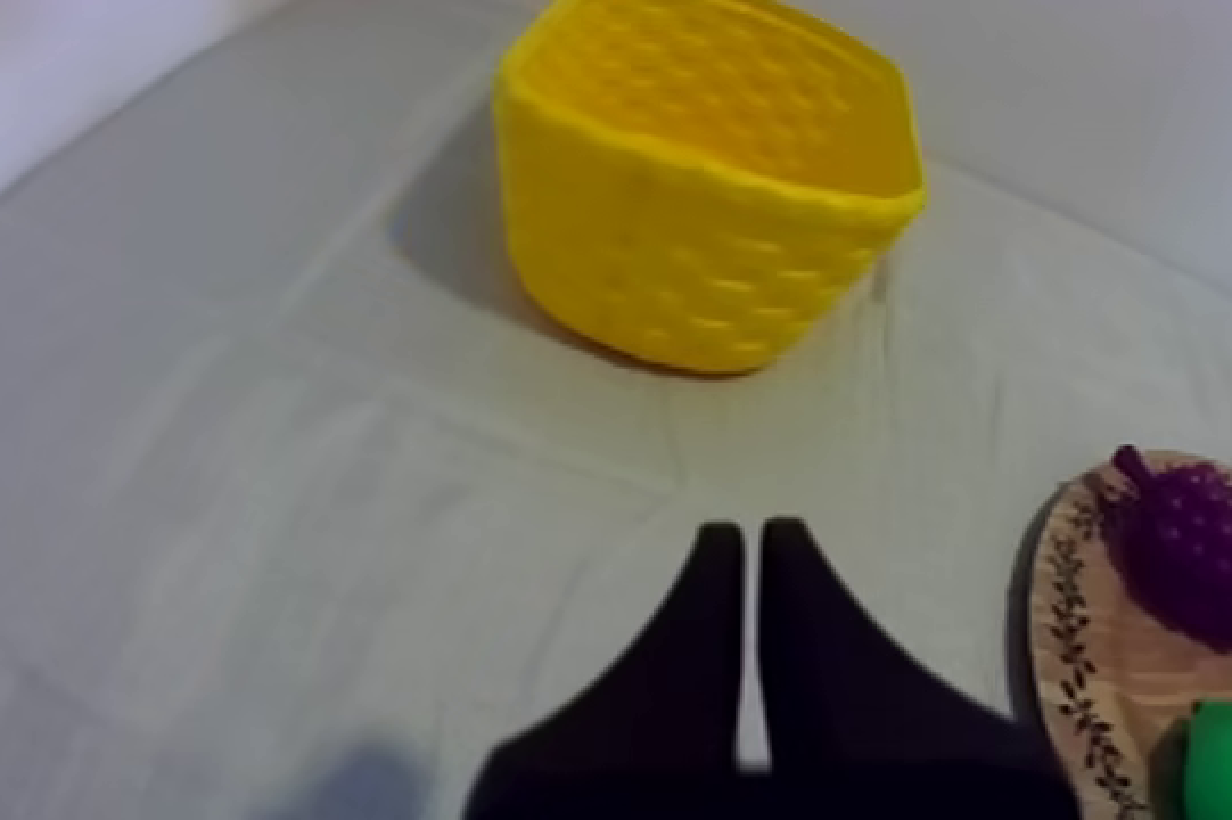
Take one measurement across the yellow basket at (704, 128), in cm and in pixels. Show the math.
Actual size ≈ 17.9 cm
Edge pixels: (495, 93), (881, 252)
Size in the image = √((881 − 495)² + (252 − 93)²) = 417 px
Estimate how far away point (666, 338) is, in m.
0.40
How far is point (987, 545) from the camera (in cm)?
40.8
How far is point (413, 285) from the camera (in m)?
0.42
